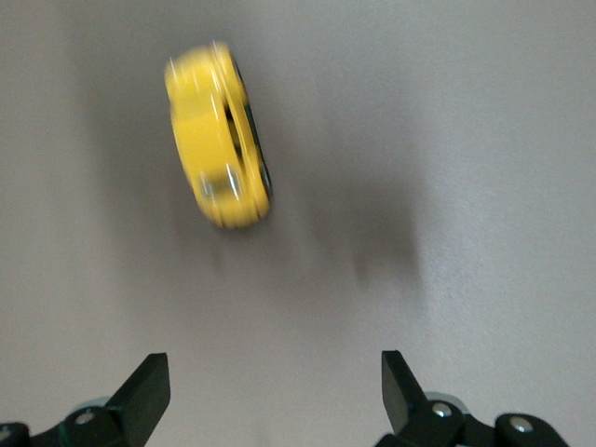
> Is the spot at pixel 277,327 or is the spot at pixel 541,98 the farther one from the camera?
the spot at pixel 277,327
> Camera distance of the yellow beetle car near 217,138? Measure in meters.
0.193 meters
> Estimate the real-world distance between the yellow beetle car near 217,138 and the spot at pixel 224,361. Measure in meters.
0.155 meters
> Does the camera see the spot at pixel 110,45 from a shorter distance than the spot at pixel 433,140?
nope
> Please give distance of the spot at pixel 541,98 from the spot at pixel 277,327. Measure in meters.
0.208 meters
